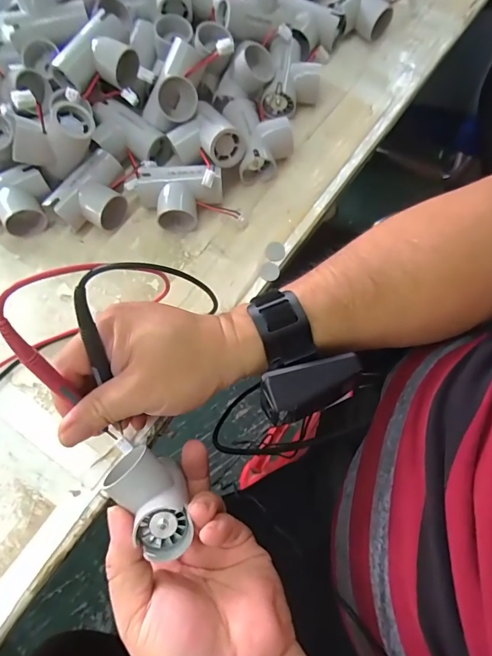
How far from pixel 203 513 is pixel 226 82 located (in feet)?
1.225

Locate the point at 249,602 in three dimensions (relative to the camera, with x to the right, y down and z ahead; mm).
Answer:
(2, 156, 230)

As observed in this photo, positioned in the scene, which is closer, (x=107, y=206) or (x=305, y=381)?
(x=305, y=381)

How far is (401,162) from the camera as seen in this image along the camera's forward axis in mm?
1136

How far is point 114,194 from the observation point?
35.3cm

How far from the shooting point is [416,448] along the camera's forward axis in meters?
0.259

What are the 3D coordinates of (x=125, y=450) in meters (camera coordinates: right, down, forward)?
(-0.091, 0.092, 0.305)

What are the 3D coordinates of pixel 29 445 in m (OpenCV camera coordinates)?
(-0.167, 0.091, 0.311)

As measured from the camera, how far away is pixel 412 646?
9.09 inches

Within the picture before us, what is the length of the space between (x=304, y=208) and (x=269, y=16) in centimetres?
19.3

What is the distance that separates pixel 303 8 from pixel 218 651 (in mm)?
551

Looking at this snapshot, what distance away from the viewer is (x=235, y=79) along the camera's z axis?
1.248 ft

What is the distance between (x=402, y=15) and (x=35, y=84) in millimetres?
395

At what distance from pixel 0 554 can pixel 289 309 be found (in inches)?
10.70

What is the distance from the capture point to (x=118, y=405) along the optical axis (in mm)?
251

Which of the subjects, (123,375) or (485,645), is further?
(123,375)

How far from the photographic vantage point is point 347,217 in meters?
1.243

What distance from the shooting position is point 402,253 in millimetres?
276

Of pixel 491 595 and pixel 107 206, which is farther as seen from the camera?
pixel 107 206

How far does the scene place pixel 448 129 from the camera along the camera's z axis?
83.5cm

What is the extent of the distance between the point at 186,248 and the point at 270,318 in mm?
139

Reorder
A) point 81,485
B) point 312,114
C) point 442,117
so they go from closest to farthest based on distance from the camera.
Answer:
point 81,485 → point 312,114 → point 442,117

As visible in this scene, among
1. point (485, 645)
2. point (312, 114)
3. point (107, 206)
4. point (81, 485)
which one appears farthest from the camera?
point (312, 114)
